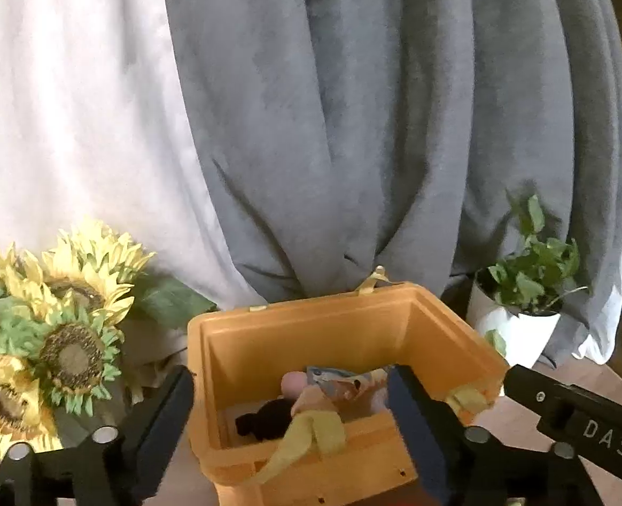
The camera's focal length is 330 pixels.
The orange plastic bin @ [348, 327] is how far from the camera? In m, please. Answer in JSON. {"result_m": 0.395}
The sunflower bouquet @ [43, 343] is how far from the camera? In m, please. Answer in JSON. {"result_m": 0.153}
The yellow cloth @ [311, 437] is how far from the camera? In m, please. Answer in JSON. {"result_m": 0.196}
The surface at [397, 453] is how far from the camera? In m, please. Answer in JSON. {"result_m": 0.268}
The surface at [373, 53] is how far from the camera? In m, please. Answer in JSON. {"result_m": 0.331}
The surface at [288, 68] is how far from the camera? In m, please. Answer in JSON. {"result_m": 0.289}
